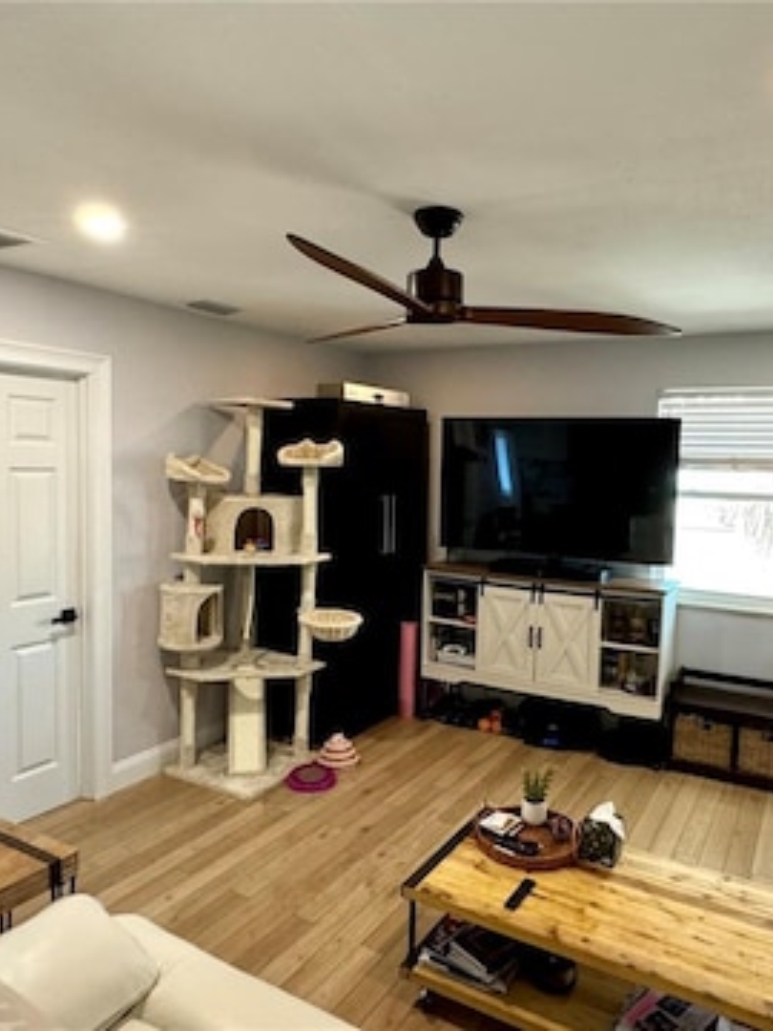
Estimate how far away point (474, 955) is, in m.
2.242
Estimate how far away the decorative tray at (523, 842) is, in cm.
235.5
